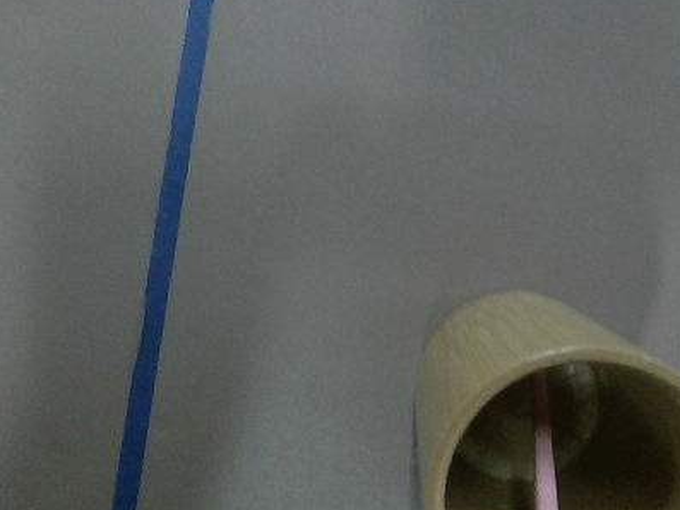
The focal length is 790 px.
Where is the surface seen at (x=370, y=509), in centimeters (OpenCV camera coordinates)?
(1.3, 10.4, 33.5)

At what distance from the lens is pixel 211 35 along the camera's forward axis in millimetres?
327

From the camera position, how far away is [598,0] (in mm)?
318

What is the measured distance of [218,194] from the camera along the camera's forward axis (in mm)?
330

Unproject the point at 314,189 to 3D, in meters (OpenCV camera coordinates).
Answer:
(-0.011, -0.027, 0.328)

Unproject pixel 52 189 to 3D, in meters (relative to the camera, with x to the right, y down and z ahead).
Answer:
(-0.120, -0.028, 0.334)

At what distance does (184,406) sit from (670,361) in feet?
0.66

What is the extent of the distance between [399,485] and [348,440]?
28 mm

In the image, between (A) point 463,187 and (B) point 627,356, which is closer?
(B) point 627,356

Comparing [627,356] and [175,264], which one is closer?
[627,356]

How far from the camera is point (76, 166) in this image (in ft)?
1.09

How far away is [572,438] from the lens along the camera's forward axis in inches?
12.70

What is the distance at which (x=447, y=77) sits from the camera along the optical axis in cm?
32.3

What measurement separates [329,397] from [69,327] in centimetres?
11.2

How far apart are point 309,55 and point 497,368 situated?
0.17m

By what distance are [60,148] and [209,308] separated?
0.300 feet

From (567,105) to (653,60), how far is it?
40 millimetres

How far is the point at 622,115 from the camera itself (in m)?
0.32

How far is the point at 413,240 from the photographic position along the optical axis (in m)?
0.33

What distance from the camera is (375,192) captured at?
32.7 centimetres

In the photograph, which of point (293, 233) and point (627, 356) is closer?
point (627, 356)
